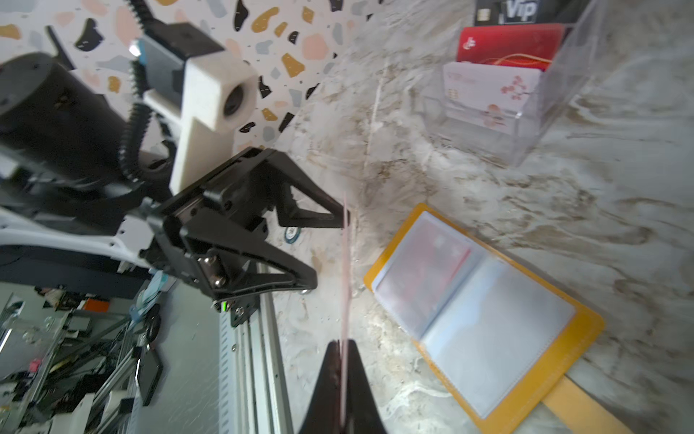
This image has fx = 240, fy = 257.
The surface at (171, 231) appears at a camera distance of 5.8 inches.
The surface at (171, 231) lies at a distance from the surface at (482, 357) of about 8.9 inches.
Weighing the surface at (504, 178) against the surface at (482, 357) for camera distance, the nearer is the surface at (482, 357).
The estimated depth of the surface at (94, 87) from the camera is 19.0 inches.
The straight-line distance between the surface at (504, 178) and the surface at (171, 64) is 10.0 inches.
